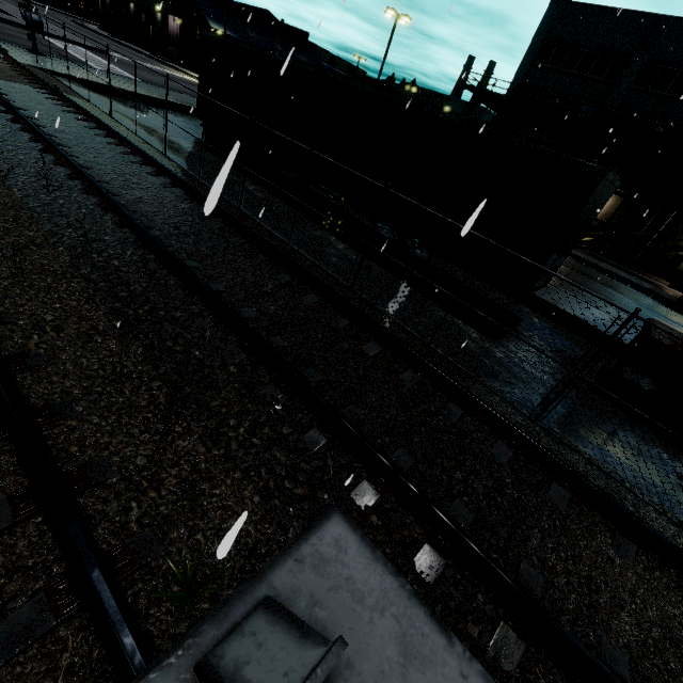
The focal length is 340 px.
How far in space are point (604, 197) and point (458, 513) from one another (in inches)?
320

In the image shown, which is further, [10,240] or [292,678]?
[10,240]

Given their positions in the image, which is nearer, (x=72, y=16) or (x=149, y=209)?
(x=149, y=209)

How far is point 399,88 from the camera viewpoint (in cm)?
7681

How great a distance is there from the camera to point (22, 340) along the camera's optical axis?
348 cm

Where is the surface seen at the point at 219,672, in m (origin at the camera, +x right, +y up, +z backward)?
(-0.34, -0.93, -0.96)

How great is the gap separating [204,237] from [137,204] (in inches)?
67.1

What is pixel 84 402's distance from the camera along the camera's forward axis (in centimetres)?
318

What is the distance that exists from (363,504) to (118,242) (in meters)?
5.55

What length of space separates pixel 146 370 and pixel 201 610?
249 cm

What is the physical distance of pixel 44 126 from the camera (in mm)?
9047

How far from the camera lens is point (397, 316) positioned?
7.77 metres

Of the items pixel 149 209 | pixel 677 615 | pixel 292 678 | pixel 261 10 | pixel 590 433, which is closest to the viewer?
pixel 292 678

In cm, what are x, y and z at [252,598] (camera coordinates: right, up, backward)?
(-31, -89, -119)

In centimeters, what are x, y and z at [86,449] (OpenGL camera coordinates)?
(-211, -90, -283)

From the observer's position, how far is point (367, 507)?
3.25m

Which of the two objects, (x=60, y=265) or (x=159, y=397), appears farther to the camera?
(x=60, y=265)

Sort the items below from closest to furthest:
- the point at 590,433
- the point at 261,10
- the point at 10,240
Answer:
1. the point at 10,240
2. the point at 590,433
3. the point at 261,10

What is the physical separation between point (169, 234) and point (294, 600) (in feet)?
22.0

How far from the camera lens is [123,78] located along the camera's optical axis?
21.0 meters

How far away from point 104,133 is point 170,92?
16979 mm

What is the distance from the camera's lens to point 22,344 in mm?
3449

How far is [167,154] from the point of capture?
11227 millimetres
